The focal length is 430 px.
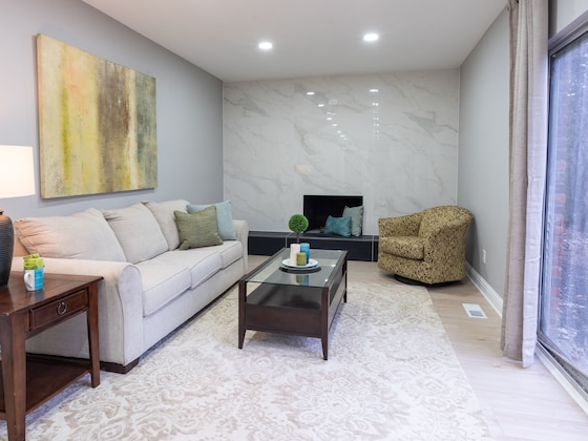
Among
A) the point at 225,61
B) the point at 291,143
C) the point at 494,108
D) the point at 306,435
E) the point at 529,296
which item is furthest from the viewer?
the point at 291,143

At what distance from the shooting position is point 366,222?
19.7 feet

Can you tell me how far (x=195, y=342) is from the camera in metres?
2.90

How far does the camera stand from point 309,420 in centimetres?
202

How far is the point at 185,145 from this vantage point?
511 cm

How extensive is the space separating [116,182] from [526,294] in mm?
3303

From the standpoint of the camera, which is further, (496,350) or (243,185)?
(243,185)

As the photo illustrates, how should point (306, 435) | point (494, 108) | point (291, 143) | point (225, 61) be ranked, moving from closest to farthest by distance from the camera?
point (306, 435)
point (494, 108)
point (225, 61)
point (291, 143)

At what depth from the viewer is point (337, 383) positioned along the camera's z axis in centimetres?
237

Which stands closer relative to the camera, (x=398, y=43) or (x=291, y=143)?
(x=398, y=43)

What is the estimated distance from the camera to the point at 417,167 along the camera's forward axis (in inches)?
229

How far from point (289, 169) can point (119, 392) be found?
440cm

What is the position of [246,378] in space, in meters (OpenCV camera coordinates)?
(-0.27, 0.90, 2.42)

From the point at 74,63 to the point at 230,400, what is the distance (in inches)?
107

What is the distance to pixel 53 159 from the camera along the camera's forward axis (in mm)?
3040

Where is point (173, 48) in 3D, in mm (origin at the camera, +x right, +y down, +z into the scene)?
(-1301, -1855, 4574)

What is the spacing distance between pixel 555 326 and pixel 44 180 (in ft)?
11.6

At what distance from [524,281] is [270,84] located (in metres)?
4.57

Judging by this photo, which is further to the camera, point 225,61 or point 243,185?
point 243,185

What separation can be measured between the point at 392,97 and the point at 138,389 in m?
4.86

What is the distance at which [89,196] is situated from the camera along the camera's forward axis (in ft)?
11.5

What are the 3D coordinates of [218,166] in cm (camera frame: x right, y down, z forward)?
(-110, -79, 618)

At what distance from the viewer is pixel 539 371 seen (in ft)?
8.36
